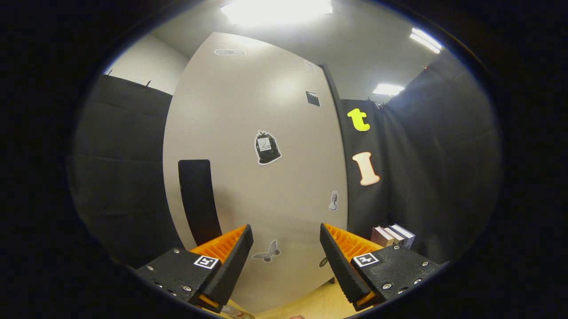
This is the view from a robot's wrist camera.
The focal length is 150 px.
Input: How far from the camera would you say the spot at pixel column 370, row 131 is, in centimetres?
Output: About 111.6 cm from the camera.
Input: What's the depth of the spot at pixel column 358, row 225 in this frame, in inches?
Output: I'd estimate 35.1 in.
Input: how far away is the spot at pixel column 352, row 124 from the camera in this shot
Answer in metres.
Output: It's about 1.173 m away.
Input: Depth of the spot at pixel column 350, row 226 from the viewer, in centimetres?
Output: About 35.7 cm from the camera.
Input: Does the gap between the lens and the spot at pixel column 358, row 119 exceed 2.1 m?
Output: nope
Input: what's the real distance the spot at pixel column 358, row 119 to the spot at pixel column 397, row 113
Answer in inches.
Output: Best guess: 16.2 in.
